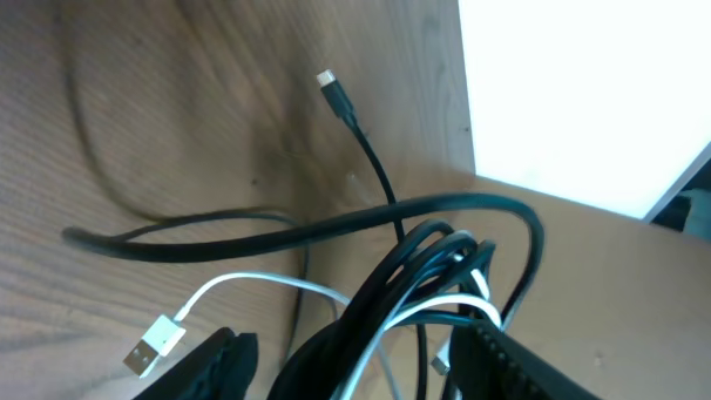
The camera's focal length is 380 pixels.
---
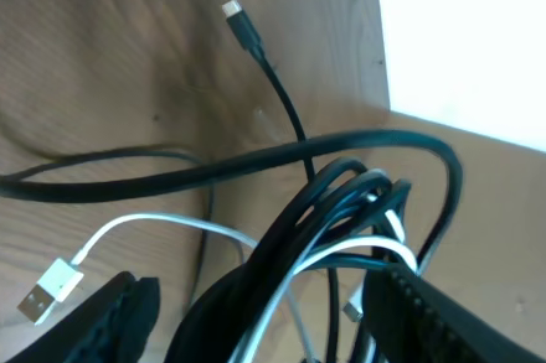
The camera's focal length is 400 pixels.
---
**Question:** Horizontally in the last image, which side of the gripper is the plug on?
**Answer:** Left.

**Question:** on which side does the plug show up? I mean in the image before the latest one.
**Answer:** Left.

